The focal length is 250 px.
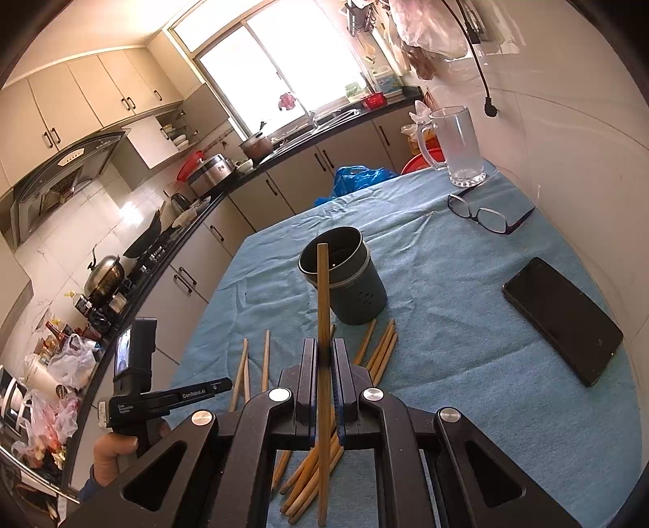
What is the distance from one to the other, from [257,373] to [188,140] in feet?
7.486

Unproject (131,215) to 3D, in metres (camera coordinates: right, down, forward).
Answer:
(-1.356, -0.468, 1.371)

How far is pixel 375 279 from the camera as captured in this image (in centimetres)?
29.2

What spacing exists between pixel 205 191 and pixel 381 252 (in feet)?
5.272

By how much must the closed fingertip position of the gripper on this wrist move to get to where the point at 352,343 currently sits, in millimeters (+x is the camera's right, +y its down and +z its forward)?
(38, 41, 168)

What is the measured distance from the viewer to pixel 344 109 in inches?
59.61

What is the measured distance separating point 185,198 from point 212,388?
1.963 meters

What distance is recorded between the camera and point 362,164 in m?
1.366

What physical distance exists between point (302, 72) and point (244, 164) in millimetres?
902

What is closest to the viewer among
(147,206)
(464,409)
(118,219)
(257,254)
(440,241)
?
(464,409)

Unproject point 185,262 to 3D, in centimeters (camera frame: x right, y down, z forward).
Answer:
(-70.9, -9.3, 118.2)

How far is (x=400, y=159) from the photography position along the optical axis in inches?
51.23

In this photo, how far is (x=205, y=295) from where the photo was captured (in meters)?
1.255

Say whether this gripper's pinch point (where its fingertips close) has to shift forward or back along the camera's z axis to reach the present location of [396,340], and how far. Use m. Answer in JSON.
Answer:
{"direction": "forward", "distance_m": 0.138}

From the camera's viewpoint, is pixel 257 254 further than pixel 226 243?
No

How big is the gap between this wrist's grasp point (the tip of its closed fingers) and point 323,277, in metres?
0.040

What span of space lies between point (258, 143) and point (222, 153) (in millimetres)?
456

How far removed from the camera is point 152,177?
156.6 cm

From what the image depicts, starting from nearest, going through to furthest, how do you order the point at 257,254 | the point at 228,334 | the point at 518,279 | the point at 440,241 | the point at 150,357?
1. the point at 150,357
2. the point at 518,279
3. the point at 440,241
4. the point at 228,334
5. the point at 257,254

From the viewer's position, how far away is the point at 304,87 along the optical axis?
152.7cm

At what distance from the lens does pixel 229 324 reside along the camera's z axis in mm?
459

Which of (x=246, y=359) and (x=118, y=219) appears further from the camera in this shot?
(x=118, y=219)

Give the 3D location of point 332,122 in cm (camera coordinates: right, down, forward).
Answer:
(8.2, -100.9, 136.2)

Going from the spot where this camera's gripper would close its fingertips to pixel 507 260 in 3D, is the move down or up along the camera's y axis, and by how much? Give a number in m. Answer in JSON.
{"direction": "up", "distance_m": 0.062}

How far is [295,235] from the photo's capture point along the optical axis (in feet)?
1.915

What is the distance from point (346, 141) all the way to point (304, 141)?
9.89 inches

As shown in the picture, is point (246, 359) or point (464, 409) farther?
point (246, 359)
